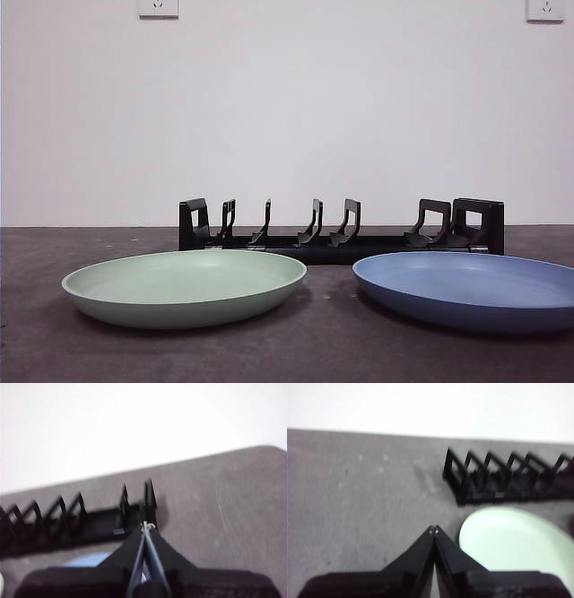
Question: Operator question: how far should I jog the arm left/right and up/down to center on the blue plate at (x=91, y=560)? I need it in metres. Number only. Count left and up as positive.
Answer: [+0.100, -0.182]

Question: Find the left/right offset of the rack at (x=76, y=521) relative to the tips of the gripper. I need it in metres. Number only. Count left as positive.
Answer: +0.164

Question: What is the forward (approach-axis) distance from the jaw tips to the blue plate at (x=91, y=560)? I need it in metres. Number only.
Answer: 0.183

